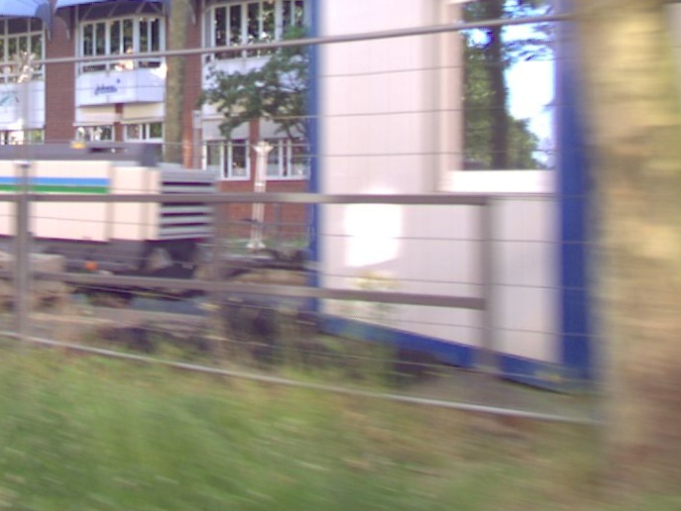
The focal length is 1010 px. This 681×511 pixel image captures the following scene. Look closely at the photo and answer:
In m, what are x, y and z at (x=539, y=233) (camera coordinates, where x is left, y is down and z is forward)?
(-0.98, -0.12, 5.62)

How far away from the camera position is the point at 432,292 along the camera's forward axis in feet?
17.4

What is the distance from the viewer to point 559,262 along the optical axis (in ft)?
18.2

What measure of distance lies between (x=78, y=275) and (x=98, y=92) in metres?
30.1

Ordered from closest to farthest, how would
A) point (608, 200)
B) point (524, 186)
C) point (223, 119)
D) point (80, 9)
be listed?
point (608, 200)
point (524, 186)
point (223, 119)
point (80, 9)

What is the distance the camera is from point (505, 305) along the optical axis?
17.1 ft

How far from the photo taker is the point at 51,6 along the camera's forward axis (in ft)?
120

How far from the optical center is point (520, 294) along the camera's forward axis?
18.9 feet

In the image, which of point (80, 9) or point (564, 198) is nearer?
point (564, 198)

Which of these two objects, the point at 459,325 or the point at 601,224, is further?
the point at 459,325

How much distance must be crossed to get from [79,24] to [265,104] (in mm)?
10623

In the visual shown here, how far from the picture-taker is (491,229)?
594cm

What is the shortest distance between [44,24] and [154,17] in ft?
13.9

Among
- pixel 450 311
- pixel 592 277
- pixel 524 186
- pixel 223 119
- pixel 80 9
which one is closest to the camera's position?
pixel 592 277

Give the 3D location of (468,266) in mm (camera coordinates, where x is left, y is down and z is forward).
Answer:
(-684, 49, 6103)

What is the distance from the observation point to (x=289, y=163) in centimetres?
3572

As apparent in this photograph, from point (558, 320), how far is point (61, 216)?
17.5ft

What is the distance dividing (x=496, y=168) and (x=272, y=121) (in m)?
27.5

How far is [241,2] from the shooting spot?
32.6 meters

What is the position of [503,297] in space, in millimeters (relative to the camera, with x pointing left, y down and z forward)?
(-834, 207, 5880)

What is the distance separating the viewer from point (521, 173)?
19.3 feet

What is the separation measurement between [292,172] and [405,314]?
2769 cm

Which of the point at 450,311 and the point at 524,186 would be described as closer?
the point at 524,186
